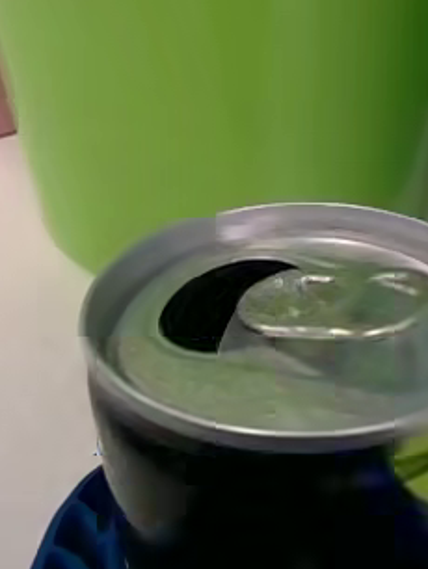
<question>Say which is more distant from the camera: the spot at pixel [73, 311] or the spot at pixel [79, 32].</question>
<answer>The spot at pixel [73, 311].</answer>
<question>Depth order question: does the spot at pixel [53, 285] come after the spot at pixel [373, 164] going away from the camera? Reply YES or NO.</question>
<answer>YES.</answer>
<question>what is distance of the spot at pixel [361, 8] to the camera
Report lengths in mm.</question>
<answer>169 mm.</answer>
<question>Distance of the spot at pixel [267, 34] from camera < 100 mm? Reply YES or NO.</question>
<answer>NO.</answer>
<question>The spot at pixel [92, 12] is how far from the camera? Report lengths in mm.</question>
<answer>175 mm.</answer>
